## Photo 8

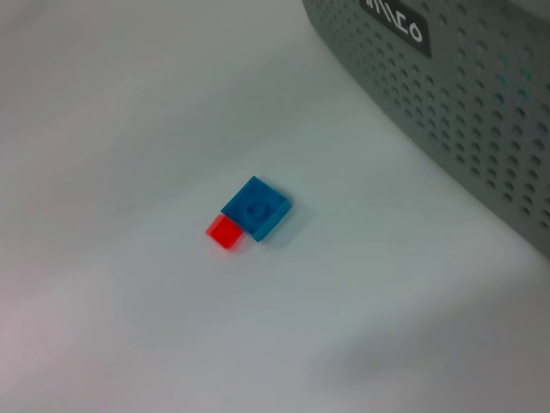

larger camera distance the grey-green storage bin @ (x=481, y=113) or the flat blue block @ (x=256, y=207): the flat blue block
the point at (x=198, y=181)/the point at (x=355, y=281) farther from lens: the point at (x=198, y=181)
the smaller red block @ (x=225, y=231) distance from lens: 32.4 cm
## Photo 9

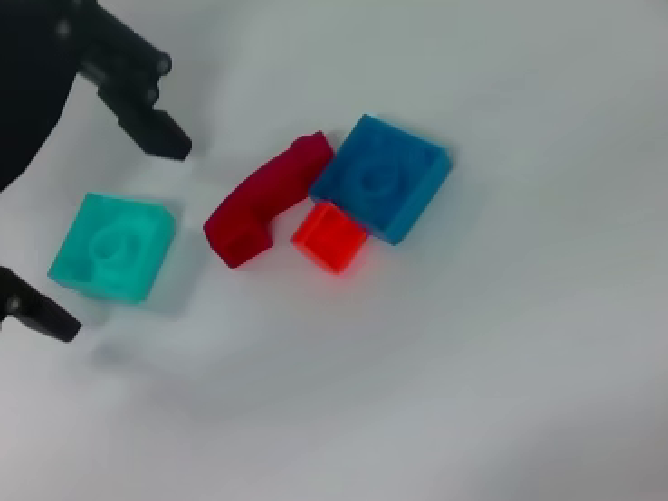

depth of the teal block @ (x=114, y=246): 35.6 cm
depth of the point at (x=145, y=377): 34.3 cm
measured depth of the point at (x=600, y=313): 30.0 cm
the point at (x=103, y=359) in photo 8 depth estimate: 31.9 cm
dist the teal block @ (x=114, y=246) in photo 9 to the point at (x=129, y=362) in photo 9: 3.8 cm
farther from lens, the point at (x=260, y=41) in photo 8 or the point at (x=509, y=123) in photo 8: the point at (x=260, y=41) in photo 8
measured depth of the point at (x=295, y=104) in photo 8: 36.9 cm
